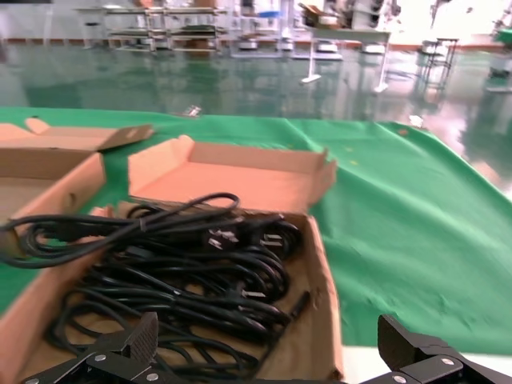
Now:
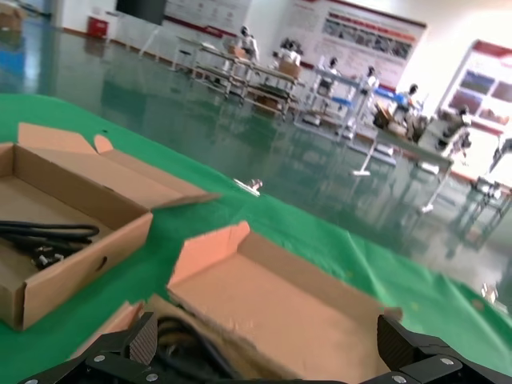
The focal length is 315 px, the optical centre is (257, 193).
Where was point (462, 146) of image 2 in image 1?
[393, 14]
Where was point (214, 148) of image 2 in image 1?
[163, 109]
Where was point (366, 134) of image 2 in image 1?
[304, 38]
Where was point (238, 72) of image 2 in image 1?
[155, 23]
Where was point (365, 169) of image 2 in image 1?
[313, 73]
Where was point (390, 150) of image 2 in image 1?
[333, 46]
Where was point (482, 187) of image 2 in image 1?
[427, 49]
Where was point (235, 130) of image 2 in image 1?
[179, 86]
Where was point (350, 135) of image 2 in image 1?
[290, 46]
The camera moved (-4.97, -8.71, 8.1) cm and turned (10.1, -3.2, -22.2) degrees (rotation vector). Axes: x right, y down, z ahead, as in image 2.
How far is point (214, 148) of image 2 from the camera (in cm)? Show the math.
Same point in image 1: (163, 109)
Lens distortion: small
With the camera's turn undone = (163, 109) rotated by (-10.1, 3.2, 22.2) degrees = (211, 142)
Shift in y = 142 − 148 = -6 px, too small to triangulate
Depth by eye ≈ 322.9 cm
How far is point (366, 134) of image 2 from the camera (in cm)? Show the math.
Same point in image 1: (304, 38)
Lens distortion: small
With the camera's turn undone = (304, 38) rotated by (-10.1, 3.2, 22.2) degrees = (361, 130)
Shift in x = 361 − 366 = -5 px, too small to triangulate
Depth by eye ≈ 523.0 cm
